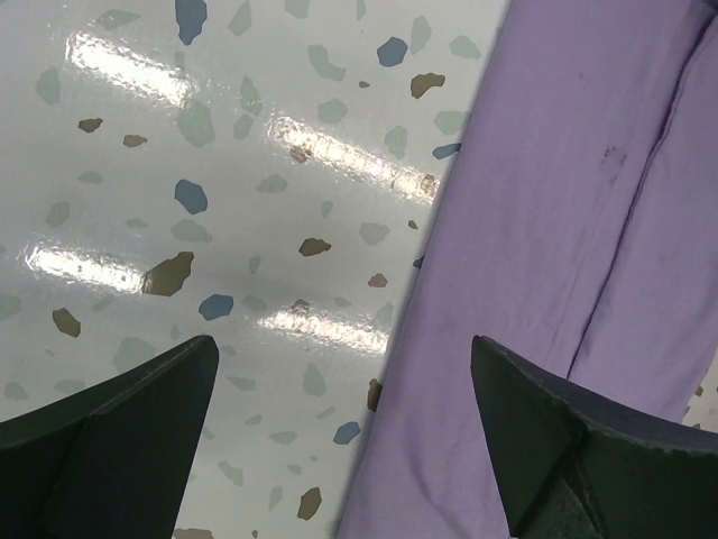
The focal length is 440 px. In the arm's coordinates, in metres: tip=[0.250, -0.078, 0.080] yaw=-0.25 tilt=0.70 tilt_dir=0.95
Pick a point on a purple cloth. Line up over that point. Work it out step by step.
Purple cloth: at (564, 129)
Going straight down, the gripper lands at: (305, 295)
Offset right in the picture ≈ 0.147 m
Offset up in the picture ≈ 0.084 m
Picture right, in the arm's axes = (cos(yaw), sin(yaw)) = (cos(-0.25), sin(-0.25)) = (0.969, -0.247)
Picture up, in the arm's axes = (-sin(yaw), cos(yaw)) = (0.247, 0.969)
Move = offset right × picture right + offset up × picture up = 0.147 × (0.969, -0.247) + 0.084 × (0.247, 0.969) = (0.163, 0.045) m
Target = tip + move = (0.250, -0.078) + (0.163, 0.045) = (0.413, -0.033) m
Distance to move = √(0.163² + 0.045²) = 0.169 m
Lined up to begin with (within 0.02 m)? 0.169 ≥ 0.02, so no
